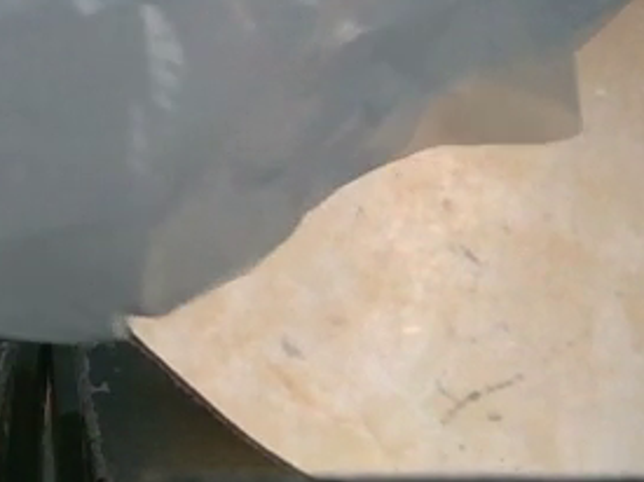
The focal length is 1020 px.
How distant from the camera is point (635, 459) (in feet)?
0.97

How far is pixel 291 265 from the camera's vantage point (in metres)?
0.36

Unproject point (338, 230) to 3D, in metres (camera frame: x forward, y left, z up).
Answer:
(0.342, -0.004, 0.004)

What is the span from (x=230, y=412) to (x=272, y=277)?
5.9 centimetres

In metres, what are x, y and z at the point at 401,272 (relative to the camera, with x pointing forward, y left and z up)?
(0.330, -0.023, -0.009)

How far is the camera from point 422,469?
0.34m

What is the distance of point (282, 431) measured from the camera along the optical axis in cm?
37.3

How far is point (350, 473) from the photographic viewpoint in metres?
0.36

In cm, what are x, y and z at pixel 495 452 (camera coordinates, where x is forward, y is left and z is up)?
(32.2, -4.7, -6.0)

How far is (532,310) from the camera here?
1.004 feet

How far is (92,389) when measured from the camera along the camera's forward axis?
0.09 meters

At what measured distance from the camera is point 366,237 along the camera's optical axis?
0.34 m

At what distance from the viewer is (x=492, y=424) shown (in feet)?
1.05
